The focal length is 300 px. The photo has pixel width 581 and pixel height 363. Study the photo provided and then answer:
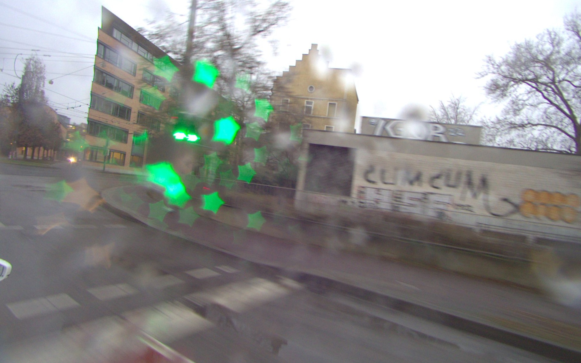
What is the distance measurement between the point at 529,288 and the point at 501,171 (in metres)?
12.9

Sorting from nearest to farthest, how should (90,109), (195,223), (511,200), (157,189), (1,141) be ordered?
(195,223) → (157,189) → (511,200) → (90,109) → (1,141)

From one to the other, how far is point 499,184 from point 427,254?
13000 millimetres

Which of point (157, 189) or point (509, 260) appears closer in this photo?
point (509, 260)

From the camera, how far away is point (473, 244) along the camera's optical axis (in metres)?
7.10

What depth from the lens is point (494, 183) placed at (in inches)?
658

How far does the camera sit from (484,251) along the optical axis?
661cm

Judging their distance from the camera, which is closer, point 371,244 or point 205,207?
point 371,244

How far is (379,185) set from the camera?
17980 mm

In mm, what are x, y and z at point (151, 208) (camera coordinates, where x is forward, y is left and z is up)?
(10532, 4950, -656)

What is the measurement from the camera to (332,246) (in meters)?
7.83

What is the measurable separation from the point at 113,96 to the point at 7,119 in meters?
13.1

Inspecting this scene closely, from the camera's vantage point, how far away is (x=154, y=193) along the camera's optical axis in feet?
45.9

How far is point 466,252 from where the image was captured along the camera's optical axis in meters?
6.69

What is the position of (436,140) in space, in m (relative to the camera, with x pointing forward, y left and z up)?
(18.86, -9.14, 3.00)

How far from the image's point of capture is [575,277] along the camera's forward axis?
19.5ft

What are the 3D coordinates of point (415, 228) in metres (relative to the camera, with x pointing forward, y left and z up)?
(7.49, -3.10, -0.93)

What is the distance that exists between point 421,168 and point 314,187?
8363 mm

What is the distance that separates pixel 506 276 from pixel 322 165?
1750 centimetres

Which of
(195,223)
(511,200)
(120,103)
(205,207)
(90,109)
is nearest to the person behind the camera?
(195,223)

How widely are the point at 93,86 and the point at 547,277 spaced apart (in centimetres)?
5027

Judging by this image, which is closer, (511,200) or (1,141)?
(511,200)

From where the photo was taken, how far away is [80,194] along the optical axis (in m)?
13.1
